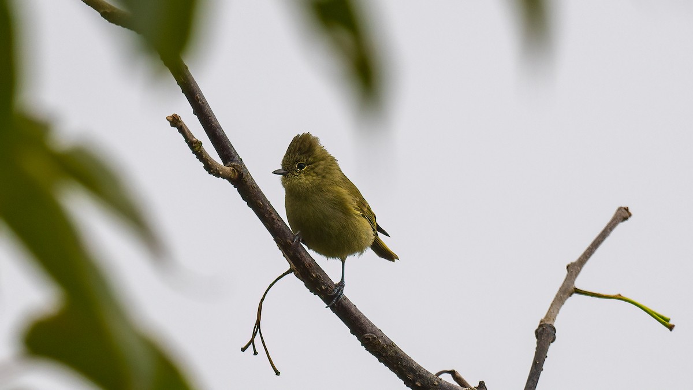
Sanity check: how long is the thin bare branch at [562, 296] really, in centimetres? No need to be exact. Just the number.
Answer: 14
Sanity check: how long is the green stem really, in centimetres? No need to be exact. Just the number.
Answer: 7
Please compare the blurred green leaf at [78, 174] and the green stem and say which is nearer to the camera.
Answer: blurred green leaf
